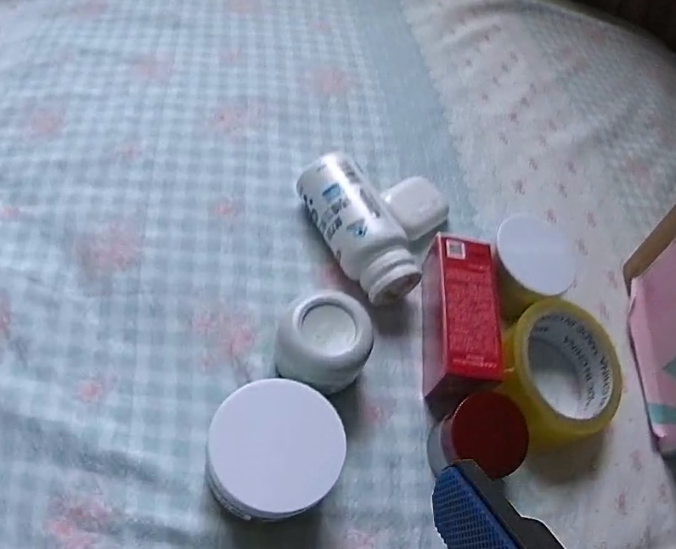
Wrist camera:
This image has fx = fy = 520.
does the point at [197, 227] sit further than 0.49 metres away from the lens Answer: No
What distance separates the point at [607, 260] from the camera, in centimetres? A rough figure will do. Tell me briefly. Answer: The camera is separated from the point at [607, 260] by 43 centimetres.
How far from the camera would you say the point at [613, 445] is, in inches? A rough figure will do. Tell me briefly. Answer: The point at [613, 445] sits 13 inches from the camera.
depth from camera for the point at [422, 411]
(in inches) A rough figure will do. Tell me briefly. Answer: The point at [422, 411] appears at a camera distance of 13 inches.
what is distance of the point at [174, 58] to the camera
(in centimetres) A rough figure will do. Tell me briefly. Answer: The camera sees the point at [174, 58] at a depth of 47 centimetres.
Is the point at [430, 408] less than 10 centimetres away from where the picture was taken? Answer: No
